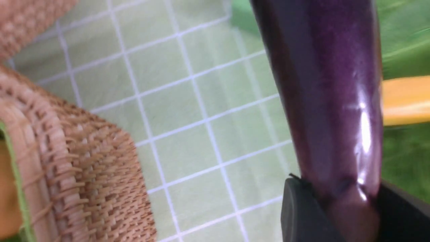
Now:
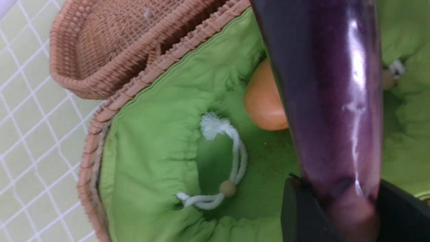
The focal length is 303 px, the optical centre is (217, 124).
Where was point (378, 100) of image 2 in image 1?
moved
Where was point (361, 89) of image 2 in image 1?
moved
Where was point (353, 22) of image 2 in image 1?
moved
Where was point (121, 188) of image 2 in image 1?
out of view
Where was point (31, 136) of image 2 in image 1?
out of view
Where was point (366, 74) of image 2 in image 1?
moved
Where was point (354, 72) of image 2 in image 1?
moved
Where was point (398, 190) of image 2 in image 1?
on the gripper
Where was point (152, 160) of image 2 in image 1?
out of view
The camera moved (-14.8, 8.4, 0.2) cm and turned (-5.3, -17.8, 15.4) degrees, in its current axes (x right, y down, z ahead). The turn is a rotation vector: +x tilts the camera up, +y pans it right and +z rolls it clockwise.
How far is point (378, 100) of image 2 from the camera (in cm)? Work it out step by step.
Match in image 1: it moved, so can't triangulate
Depth ≈ 9.1 cm
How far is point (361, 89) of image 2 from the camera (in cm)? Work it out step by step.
Match in image 1: it moved, so can't triangulate
Depth ≈ 8.7 cm
